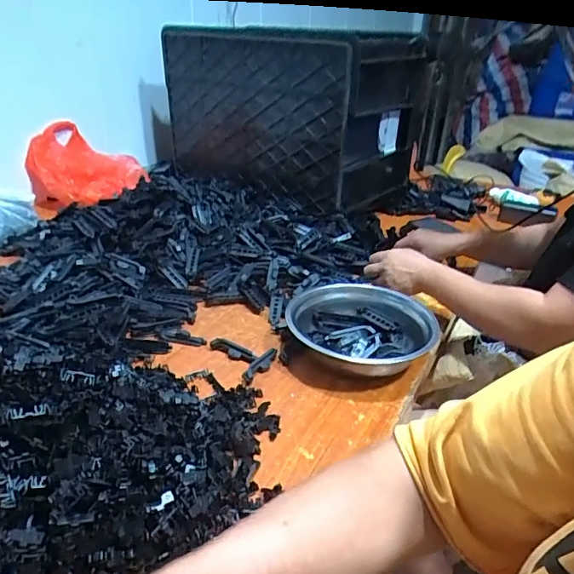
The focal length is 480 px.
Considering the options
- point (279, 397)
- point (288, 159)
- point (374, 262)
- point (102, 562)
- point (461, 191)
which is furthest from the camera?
point (461, 191)

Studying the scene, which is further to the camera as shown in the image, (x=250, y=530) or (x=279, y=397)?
(x=279, y=397)

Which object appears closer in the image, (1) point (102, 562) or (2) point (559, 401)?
(2) point (559, 401)

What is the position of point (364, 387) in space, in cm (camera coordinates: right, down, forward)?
(10.0, 13.1, 61.9)

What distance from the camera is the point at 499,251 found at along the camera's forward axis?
943 mm

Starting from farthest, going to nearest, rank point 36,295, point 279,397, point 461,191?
point 461,191 > point 36,295 > point 279,397

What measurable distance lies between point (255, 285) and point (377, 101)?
0.621 m

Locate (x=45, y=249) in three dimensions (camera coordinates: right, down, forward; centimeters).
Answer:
(-44.1, -6.9, 87.2)

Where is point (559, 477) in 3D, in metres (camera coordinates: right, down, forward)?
(0.144, 0.101, 0.252)

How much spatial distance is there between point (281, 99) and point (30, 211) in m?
0.648

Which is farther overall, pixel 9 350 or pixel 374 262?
pixel 374 262

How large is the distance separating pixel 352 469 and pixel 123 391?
0.256 metres

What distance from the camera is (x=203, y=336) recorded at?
0.710 meters

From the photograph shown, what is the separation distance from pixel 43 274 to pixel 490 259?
2.699ft

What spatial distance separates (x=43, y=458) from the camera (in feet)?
1.339

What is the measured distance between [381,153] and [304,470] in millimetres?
937

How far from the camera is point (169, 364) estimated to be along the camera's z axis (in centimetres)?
64.1

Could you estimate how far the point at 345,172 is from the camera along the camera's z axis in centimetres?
113.0

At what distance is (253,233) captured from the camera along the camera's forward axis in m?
0.947

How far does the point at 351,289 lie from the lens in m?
0.763

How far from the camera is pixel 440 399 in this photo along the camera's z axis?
0.807 m

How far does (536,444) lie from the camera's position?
260 millimetres

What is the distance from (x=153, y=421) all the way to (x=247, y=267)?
0.423 meters
